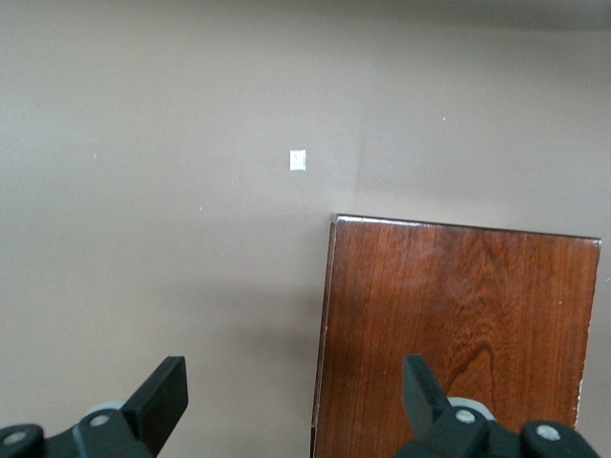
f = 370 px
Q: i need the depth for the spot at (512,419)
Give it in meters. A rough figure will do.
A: 0.36 m.
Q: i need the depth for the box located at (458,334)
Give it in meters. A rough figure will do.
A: 0.36 m.
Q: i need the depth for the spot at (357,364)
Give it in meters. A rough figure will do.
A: 0.36 m.
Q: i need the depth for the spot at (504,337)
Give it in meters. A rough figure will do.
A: 0.36 m.
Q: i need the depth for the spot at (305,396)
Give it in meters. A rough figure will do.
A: 0.57 m.
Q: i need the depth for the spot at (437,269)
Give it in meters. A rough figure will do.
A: 0.36 m.
